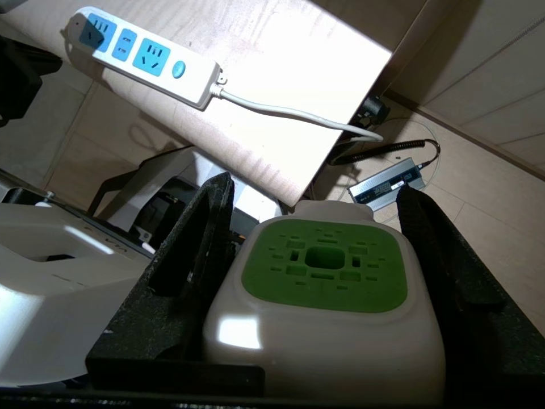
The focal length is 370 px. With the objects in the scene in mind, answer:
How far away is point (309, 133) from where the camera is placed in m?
0.416

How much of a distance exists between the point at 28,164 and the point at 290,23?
1.118 meters

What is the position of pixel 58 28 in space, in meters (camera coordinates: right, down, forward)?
(-0.252, -0.207, 0.436)

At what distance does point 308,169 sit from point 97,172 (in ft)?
3.110

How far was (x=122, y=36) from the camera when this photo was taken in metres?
0.406

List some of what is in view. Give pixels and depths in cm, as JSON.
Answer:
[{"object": "whole strip", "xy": [143, 54], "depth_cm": 40.3}]

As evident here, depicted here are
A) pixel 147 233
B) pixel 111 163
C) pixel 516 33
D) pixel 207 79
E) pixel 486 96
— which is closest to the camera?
pixel 207 79

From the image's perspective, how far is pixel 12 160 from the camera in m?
1.194

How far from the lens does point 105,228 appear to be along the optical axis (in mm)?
464

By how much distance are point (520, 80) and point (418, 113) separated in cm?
42.8

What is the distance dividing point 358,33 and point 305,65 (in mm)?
69

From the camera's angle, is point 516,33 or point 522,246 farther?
point 522,246

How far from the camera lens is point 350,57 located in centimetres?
40.9

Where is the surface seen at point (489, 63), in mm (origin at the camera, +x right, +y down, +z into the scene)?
(420, -273, 692)

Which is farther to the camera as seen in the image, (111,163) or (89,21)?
(111,163)

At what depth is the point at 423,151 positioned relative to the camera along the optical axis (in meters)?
1.100

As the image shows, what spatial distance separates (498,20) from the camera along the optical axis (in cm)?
57.2

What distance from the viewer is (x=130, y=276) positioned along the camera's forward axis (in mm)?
352
